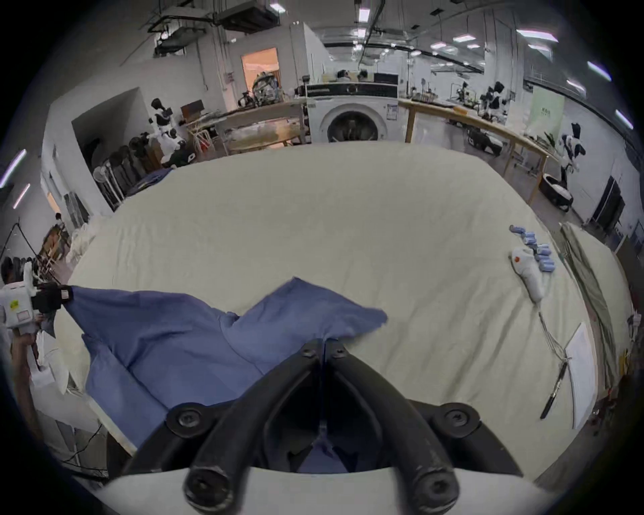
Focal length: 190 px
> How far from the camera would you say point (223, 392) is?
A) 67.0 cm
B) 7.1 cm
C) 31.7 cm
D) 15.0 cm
D
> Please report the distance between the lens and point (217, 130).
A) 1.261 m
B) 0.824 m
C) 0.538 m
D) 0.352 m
A
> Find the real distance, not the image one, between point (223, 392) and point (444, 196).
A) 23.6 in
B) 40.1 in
A
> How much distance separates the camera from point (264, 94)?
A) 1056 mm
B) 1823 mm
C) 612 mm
A
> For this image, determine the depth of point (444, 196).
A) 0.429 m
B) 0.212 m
A
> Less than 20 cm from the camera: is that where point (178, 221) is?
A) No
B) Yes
A
